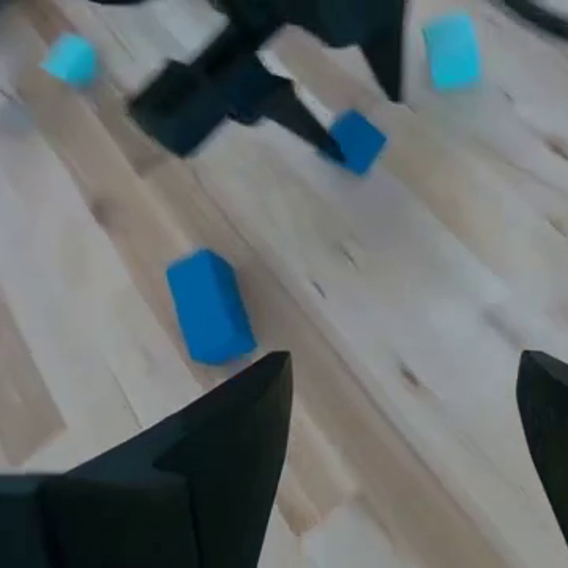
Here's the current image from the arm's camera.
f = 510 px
- What horizontal direction in the frame should the blue bar block at (71, 62) be shifted so that it lines up with the gripper?
(A) right
(B) left
- (A)
- Keeping the blue bar block at (71, 62) where it is, which way must the dark blue block at (355, 133) be moved to reach it, right or left?
(A) left
(B) right
- (A)
